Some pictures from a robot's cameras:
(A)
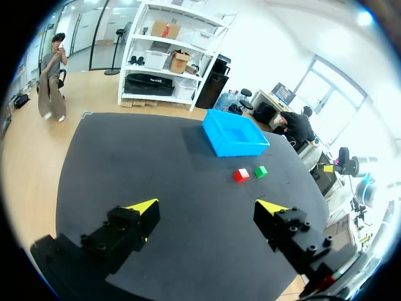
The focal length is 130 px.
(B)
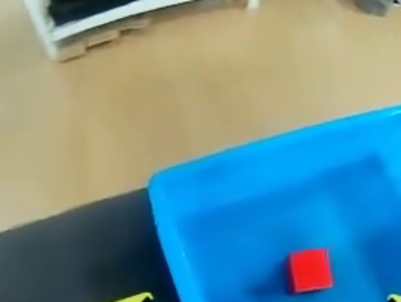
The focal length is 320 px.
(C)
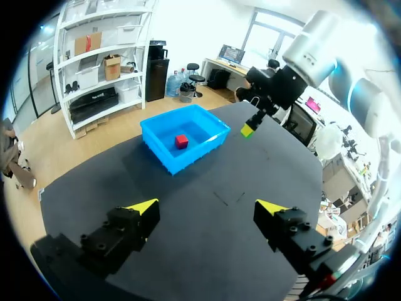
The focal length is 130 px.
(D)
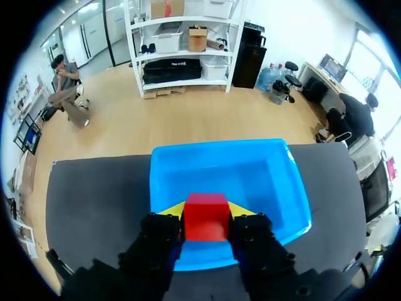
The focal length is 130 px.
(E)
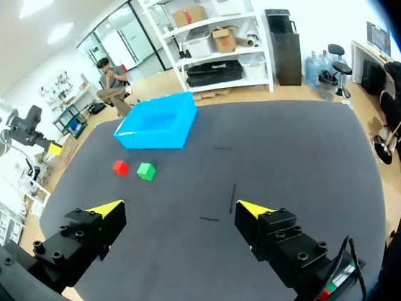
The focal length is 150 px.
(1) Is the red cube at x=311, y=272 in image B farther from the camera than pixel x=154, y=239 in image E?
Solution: no
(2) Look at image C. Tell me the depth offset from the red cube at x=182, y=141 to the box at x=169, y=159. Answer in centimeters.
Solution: -8
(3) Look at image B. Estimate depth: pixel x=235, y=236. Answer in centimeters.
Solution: 25
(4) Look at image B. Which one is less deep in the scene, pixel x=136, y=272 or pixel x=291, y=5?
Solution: pixel x=136, y=272
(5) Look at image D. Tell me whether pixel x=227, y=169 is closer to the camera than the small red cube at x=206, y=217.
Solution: no
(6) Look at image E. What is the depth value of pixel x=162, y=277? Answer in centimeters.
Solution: 19
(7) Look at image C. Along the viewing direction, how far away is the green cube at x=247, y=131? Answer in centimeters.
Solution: 27
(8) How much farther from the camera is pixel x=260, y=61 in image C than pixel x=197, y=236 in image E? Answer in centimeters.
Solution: 236
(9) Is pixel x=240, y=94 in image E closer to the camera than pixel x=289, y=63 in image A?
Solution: yes
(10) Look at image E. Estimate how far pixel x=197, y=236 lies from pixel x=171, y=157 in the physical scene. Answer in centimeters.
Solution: 21
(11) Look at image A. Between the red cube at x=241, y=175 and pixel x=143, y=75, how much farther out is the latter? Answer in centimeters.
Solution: 108
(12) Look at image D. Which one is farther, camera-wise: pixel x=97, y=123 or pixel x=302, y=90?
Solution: pixel x=302, y=90
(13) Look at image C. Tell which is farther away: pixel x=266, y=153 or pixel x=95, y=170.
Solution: pixel x=266, y=153
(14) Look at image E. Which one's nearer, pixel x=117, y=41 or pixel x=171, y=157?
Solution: pixel x=171, y=157
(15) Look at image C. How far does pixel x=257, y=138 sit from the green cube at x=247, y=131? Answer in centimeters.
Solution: 31
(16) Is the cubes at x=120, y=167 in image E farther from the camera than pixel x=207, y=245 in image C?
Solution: yes
